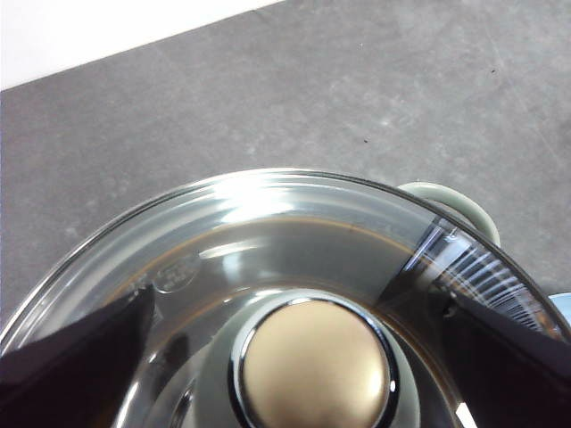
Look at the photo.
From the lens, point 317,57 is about 51.3 cm away.
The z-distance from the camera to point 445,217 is 20.8 cm.
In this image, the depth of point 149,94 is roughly 45.6 cm.
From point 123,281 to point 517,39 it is 59.7 cm.
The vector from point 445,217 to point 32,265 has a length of 31.6 cm.
